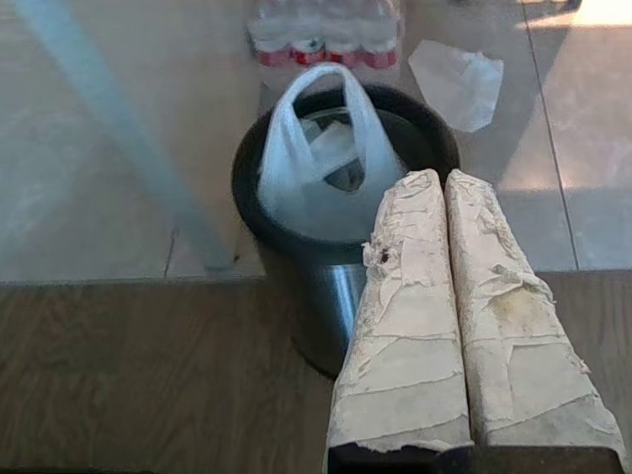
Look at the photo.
The scene depth at the bin at column 312, row 293 is 511 mm.
In camera coordinates, pixel column 476, row 51 has a depth of 1011 mm.
The z-distance from the camera to pixel column 113, row 379 is 793 mm.
Pixel column 302, row 246 has a depth from the camera of 458 mm.
